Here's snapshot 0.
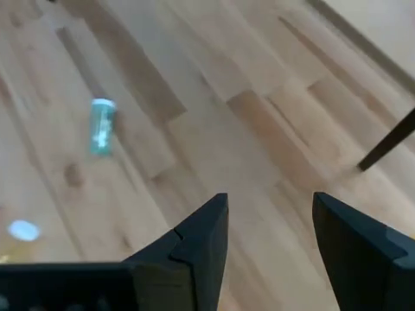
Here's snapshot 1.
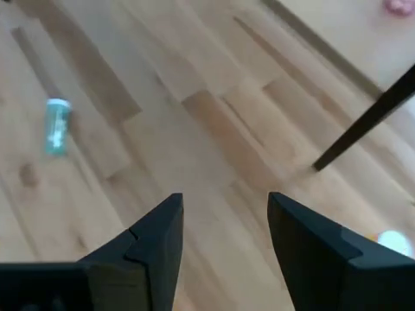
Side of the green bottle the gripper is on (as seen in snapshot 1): right
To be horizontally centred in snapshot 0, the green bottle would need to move right.
